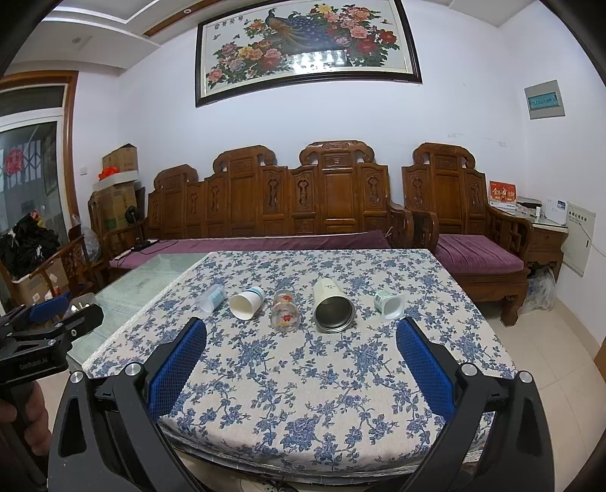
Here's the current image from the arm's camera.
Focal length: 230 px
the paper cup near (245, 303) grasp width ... 6.2 cm
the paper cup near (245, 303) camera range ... 54.8 cm
